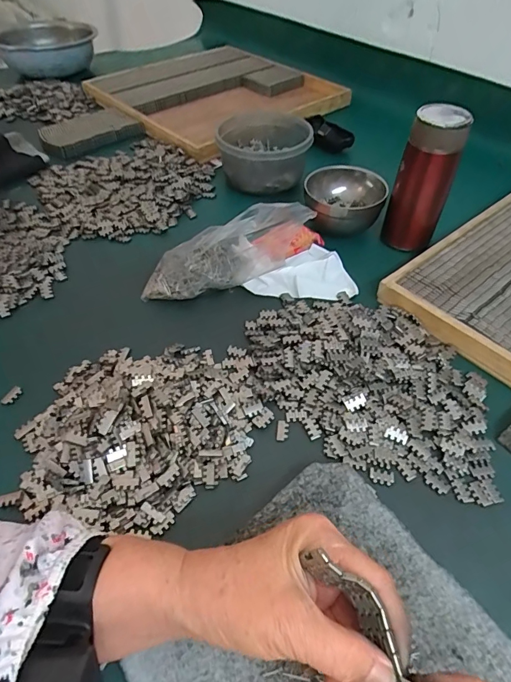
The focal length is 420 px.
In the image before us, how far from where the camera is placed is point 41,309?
0.505 meters

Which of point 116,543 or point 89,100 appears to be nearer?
point 116,543

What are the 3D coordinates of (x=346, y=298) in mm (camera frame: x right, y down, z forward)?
(107, -50, 500)

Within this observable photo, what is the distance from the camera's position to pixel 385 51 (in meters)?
0.824

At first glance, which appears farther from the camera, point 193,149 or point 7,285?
point 193,149

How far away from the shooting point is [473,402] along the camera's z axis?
0.402 m

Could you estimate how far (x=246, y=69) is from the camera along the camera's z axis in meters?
0.965

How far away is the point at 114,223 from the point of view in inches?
23.60

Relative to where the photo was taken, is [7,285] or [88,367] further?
[7,285]

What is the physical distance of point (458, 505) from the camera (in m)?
0.339

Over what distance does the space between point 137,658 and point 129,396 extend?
0.188 metres

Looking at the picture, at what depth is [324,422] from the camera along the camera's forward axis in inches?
15.04

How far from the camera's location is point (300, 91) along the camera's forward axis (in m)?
0.922

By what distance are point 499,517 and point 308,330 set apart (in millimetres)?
229

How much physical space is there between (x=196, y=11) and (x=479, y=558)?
5.241 ft

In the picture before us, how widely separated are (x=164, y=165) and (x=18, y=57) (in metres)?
0.716

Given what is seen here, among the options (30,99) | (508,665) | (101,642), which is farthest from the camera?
(30,99)

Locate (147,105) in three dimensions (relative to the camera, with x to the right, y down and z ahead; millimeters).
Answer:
(-224, -489, 877)

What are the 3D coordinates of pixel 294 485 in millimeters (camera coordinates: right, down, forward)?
(31, 115, 336)

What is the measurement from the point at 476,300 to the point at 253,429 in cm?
28.5

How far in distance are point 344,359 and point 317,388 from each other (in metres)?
0.039

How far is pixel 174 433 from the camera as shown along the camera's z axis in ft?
1.172

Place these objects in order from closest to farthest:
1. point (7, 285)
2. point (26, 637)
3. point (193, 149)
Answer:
point (26, 637) → point (7, 285) → point (193, 149)
